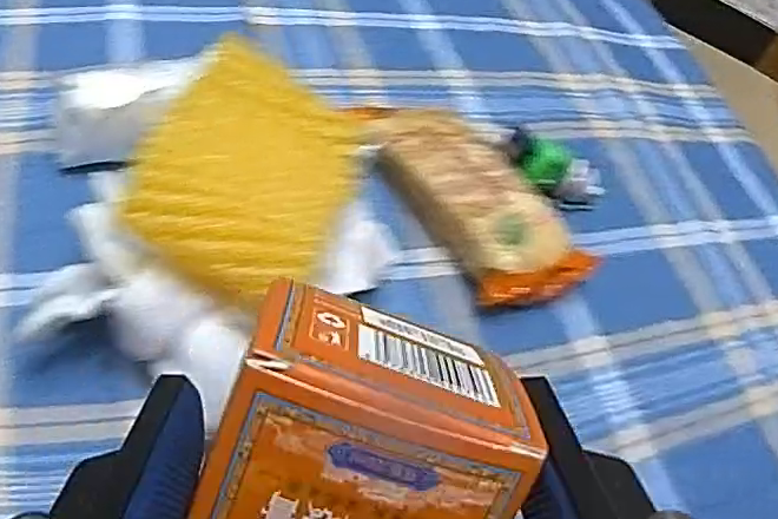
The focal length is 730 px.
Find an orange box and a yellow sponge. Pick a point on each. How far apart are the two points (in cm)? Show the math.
Orange box: pixel (373, 460), depth: about 9.5 cm
Yellow sponge: pixel (242, 184), depth: about 18.2 cm
Offset across the image: about 5.1 cm
Depth offset = 18.2 - 9.5 = 8.7 cm
Distance = sqrt(offset across the image^2 + depth offset^2) = sqrt(5.1^2 + 8.7^2) = 10.1 cm
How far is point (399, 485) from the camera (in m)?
0.096
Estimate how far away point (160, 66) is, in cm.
24.6
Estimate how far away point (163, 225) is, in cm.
16.8
